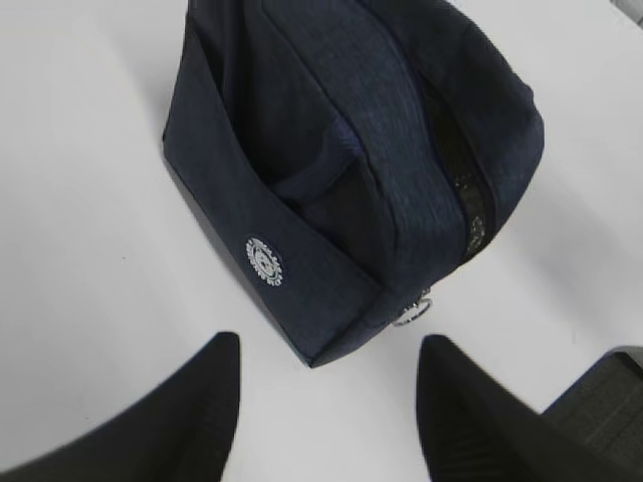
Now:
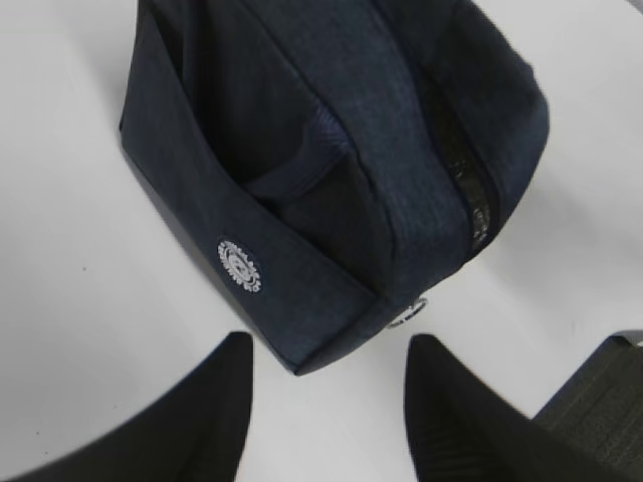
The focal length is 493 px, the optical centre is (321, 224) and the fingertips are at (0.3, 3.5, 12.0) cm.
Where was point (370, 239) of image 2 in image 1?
[377, 233]
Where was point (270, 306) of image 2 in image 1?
[289, 300]
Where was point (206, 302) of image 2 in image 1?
[231, 297]
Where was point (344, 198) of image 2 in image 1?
[355, 196]
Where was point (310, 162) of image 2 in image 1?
[328, 164]
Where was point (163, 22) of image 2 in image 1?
[207, 43]
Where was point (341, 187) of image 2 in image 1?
[353, 186]
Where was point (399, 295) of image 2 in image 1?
[401, 285]
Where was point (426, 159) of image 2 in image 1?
[427, 165]
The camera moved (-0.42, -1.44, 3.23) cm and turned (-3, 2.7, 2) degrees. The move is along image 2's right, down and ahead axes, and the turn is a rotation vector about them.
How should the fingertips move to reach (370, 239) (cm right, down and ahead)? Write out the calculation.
Match in image 1: (377, 233)
Lens distortion: small
Corrected for the turn = (377, 233) rotated by (3, -2.7, -2) degrees = (353, 206)
Disparity in y = 206 - 239 = -33 px
Pixels from centre = 206 - 224 = -18 px
Depth = (focal length * move down - pixels from centre * move ahead) / disparity = (493 * (-1.44) - (-18) * 3.23) / (-33) = (-709.92 - (-58.14)) / (-33) = -651.78 / (-33) = 19.8 cm
Right of the camera = (x - centre x) * depth / focal length = (370 - 321) * 19.8 / 493 = 2.0 cm
Down from the camera = (y - centre y) * depth / focal length = (239 - 224) * 19.8 / 493 = 0.6 cm
Offset = (right, down, depth) - fingertips = (2.0, 0.6, 19.8) - (0.3, 3.5, 12.0) = (1.7, -2.9, 7.8) cm
Would closing now pinch that exact spot? no
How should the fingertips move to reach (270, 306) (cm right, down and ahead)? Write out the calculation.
Match in image 1: (289, 300)
Lens distortion: small
Corrected for the turn = (289, 300) rotated by (3, -2.7, -2) degrees = (268, 275)
Disparity in y = 275 - 306 = -31 px
Pixels from centre = 275 - 224 = 51 px
Depth = (focal length * move down - pixels from centre * move ahead) / disparity = (493 * (-1.44) - 51 * 3.23) / (-31) = (-709.92 - 164.73) / (-31) = -874.65 / (-31) = 28.2 cm
Right of the camera = (x - centre x) * depth / focal length = (270 - 321) * 28.2 / 493 = -2.9 cm
Down from the camera = (y - centre y) * depth / focal length = (306 - 224) * 28.2 / 493 = 4.7 cm
Offset = (right, down, depth) - fingertips = (-2.9, 4.7, 28.2) - (0.3, 3.5, 12.0) = (-3.2, 1.2, 16.2) cm
Would closing now pinch that exact spot? no
